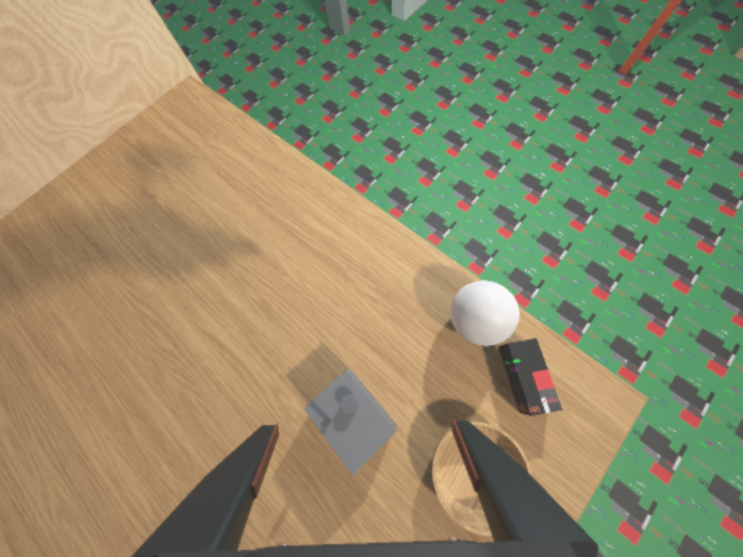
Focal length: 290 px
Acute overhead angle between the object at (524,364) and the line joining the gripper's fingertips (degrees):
81 degrees
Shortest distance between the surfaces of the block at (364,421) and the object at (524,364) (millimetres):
126mm
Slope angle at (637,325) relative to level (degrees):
0 degrees
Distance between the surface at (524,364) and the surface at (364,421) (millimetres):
165mm
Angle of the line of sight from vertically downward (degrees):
19 degrees
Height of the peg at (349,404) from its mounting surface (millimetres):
10mm
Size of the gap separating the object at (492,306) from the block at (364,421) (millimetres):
109mm
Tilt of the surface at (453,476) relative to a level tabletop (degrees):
0 degrees
